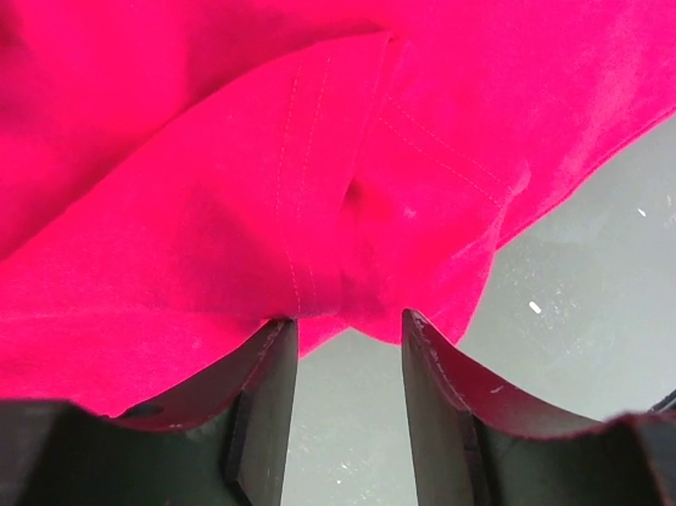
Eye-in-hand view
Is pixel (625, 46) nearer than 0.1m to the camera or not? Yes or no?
no

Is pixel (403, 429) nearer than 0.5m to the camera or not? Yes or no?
yes

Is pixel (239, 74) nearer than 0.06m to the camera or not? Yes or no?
no

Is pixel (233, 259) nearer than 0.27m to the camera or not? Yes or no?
yes

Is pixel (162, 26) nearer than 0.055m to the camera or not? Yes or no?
no

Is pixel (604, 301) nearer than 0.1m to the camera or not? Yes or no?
no

